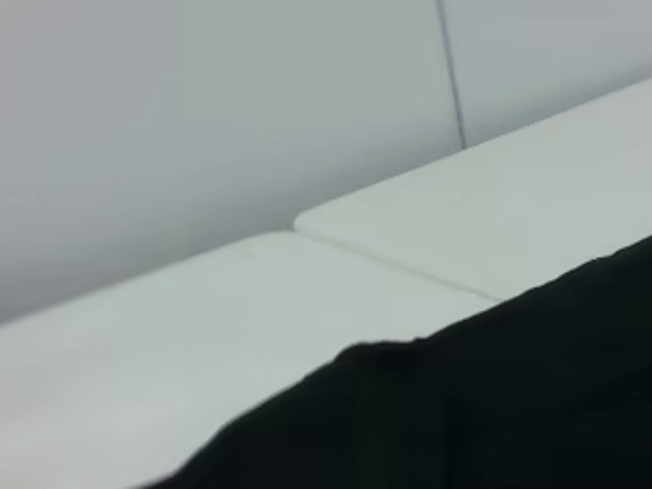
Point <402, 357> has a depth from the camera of 640 millimeters.
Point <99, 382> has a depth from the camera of 697 millimeters.
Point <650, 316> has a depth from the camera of 637 millimeters.
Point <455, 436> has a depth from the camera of 559 millimeters.
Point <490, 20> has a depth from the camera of 1003 millimeters.
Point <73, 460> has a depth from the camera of 614 millimeters.
